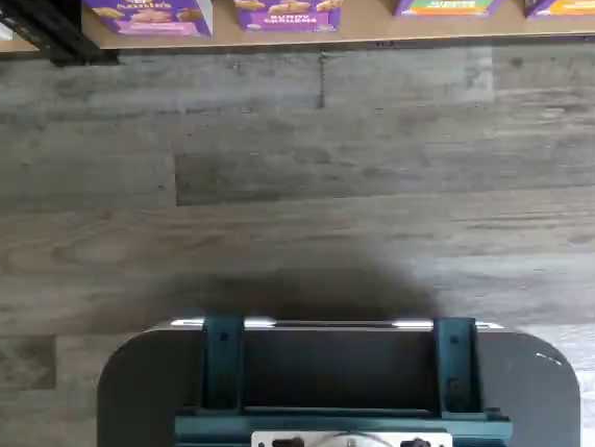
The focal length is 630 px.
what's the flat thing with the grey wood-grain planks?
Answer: the floor
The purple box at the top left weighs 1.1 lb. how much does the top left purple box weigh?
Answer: It weighs 1.1 lb.
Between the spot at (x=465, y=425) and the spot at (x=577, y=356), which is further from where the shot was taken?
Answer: the spot at (x=577, y=356)
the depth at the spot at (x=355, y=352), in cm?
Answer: about 64.7 centimeters
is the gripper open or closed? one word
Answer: open
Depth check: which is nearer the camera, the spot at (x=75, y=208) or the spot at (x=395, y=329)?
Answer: the spot at (x=395, y=329)
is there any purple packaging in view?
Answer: Yes, there are purple boxes along the top edge.
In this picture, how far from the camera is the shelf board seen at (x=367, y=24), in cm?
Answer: about 93.0 centimeters
